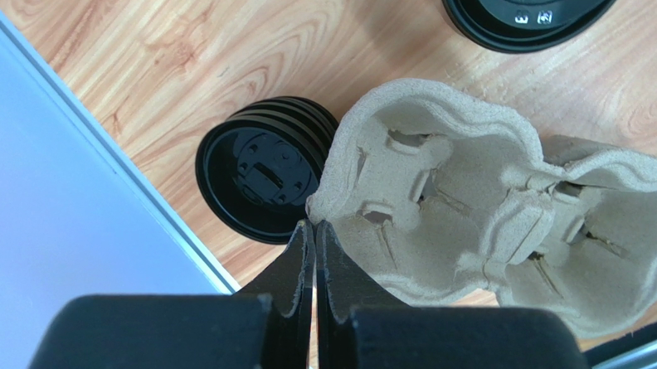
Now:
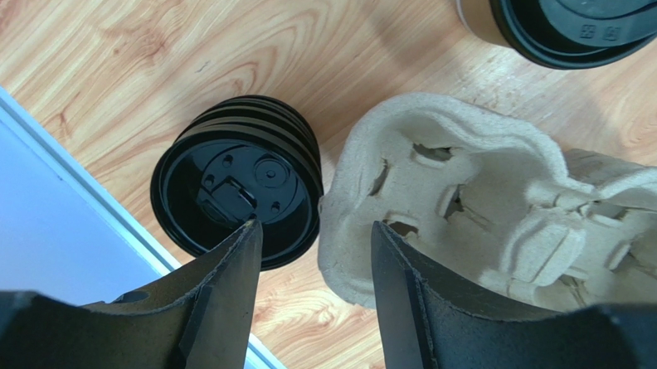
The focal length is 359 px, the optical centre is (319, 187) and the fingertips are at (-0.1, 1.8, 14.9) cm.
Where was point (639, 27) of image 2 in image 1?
[568, 10]
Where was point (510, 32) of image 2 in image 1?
[460, 23]
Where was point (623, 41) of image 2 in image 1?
[556, 23]
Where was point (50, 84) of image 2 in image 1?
[107, 90]
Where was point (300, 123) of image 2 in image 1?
[319, 114]
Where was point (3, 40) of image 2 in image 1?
[76, 56]
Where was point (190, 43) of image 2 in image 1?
[213, 53]
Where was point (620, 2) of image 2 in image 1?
out of view
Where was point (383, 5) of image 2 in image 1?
[374, 12]
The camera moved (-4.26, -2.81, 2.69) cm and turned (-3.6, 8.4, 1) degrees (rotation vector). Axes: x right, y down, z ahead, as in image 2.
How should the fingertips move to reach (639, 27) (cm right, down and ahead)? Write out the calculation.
Same point in image 1: (568, 10)
Lens distortion: small
Corrected for the turn = (568, 10) rotated by (3.6, -8.4, -1) degrees = (500, -6)
Shift in x = 500 - 639 = -139 px
Pixels from centre = 500 - 319 = 181 px
Depth = (focal length × move right - pixels from centre × move ahead) / shift = (359 × (-4.26) - 181 × 2.69) / (-139) = (-1529.34 - 486.89) / (-139) = -2016.23 / (-139) = 14.5 cm
Right of the camera ≈ 13.1 cm
Down from the camera ≈ -6.5 cm
From the fingertips = (right, down, depth) - fingertips = (13.1, -6.5, 14.5) - (-0.1, 1.8, 14.9) = (13.2, -8.3, -0.4) cm
Between the fingers? no
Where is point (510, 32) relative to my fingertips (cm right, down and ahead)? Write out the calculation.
Same point in image 1: (460, 23)
Lens distortion: small
Corrected for the turn = (460, 23) rotated by (3.6, -8.4, -1) degrees = (402, 1)
Shift in x = 402 - 510 = -108 px
Pixels from centre = 402 - 319 = 83 px
Depth = (focal length × move right - pixels from centre × move ahead) / shift = (359 × (-4.26) - 83 × 2.69) / (-108) = (-1529.34 - 223.27) / (-108) = -1752.61 / (-108) = 16.2 cm
Right of the camera = (x - centre x) × depth / focal length = (510 - 319) × 16.2 / 359 = 8.6 cm
Down from the camera = (y - centre y) × depth / focal length = (32 - 187) × 16.2 / 359 = -7.0 cm
From the fingertips = (right, down, depth) - fingertips = (8.6, -7.0, 16.2) - (-0.1, 1.8, 14.9) = (8.7, -8.8, 1.3) cm
Between the fingers? no
